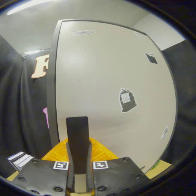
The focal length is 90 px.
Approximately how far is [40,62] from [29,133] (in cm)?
87.0

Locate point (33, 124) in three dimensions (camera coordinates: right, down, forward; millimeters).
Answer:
(-613, 295, 665)

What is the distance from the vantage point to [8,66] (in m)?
0.439

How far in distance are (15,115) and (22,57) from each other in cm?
74.7

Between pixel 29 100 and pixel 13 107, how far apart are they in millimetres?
191

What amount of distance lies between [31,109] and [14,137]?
0.387 metres

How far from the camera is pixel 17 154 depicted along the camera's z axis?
0.777ft

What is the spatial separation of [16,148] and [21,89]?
72.2cm

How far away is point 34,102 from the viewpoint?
68.8 cm

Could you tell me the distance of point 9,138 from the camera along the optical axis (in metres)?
0.397

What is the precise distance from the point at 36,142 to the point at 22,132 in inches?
7.66

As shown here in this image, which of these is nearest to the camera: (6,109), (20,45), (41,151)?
(6,109)

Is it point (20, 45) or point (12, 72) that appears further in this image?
point (20, 45)

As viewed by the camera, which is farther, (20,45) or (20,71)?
(20,45)

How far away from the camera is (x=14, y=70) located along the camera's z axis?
1.757 feet

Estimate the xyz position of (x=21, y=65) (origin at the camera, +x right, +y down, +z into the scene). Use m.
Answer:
(-0.806, -0.438, 0.651)

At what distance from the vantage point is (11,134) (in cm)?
44.2

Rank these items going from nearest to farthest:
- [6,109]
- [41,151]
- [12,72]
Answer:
1. [6,109]
2. [12,72]
3. [41,151]

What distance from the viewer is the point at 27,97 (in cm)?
67.5

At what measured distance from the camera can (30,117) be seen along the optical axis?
2.186 ft

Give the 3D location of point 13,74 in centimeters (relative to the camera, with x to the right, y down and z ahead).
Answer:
(-78.0, -28.3, 52.7)

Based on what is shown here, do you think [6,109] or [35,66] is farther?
[35,66]

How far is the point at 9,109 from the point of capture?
48.6 centimetres
